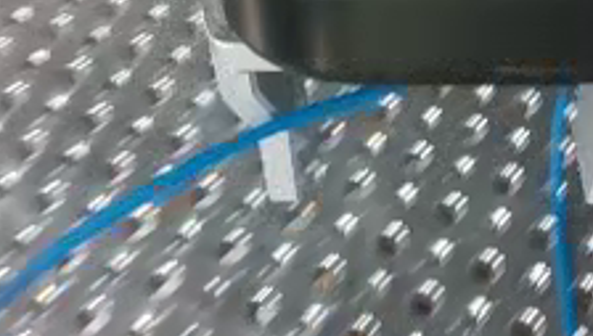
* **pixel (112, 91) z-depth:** 26.3 cm
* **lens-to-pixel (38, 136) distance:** 25.5 cm
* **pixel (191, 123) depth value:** 25.4 cm
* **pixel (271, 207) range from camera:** 23.7 cm
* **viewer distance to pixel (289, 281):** 22.6 cm
